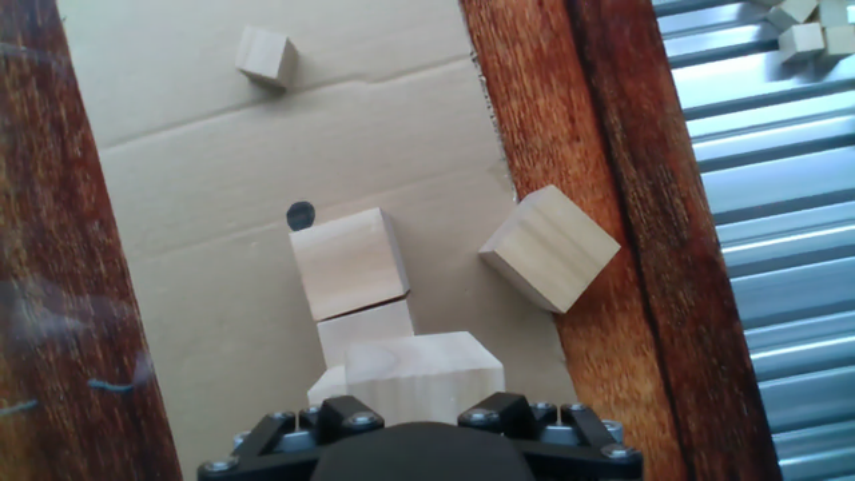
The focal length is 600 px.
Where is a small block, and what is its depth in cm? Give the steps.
Pixel: (345, 249)
Endpoints: (302, 277), (397, 249)
Apparent size = sqrt((397 - 302)^2 + (277 - 249)^2) = 99 px
Real size: about 6.2 cm
Depth = focal length * real size / apparent size = 600 * 6.2 / 99 = 37.6 cm
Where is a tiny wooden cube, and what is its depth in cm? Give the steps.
Pixel: (265, 60)
Endpoints: (240, 49), (295, 65)
Apparent size = sqrt((295 - 240)^2 + (65 - 49)^2) = 57 px
Real size: about 3.9 cm
Depth = focal length * real size / apparent size = 600 * 3.9 / 57 = 41.1 cm
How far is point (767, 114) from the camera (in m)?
0.445
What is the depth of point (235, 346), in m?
0.444
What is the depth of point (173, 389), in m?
0.446
